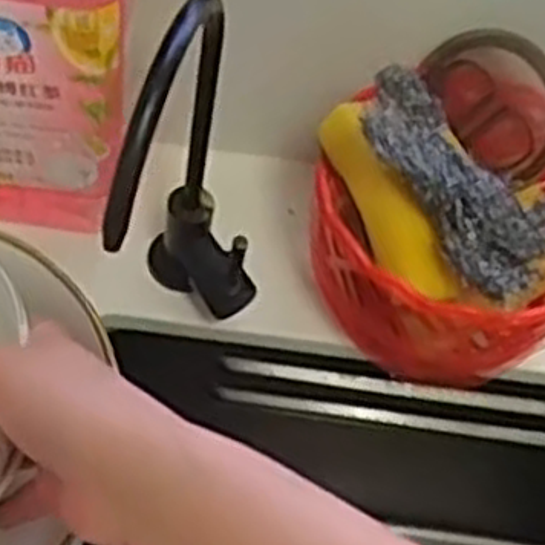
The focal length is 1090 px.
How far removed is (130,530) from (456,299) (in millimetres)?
213

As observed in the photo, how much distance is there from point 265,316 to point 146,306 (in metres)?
0.066

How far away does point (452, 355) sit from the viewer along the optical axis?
22.06 inches

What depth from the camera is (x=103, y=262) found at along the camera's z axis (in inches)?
24.06

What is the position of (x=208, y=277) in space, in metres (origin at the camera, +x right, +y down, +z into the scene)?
(-0.033, 0.003, 0.572)

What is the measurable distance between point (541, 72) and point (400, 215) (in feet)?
0.335

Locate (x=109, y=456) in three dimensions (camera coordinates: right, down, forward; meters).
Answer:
(-0.053, 0.060, 0.356)

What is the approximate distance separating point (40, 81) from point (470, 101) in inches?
9.25

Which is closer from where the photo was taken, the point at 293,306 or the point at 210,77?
the point at 210,77

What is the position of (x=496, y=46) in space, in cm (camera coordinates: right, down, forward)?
(11.2, -11.3, 54.9)

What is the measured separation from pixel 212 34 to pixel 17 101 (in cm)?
12.3

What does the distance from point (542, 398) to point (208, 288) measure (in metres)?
0.205

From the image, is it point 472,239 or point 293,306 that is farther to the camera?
point 293,306

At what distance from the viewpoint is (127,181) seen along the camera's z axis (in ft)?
1.221

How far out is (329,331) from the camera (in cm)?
60.1

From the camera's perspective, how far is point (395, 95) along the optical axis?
513 mm

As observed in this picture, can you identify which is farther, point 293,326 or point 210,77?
point 293,326

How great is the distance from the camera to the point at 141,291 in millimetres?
607

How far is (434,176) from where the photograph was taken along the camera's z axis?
0.489 m

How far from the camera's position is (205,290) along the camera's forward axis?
0.572m

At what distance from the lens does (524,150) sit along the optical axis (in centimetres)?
56.3
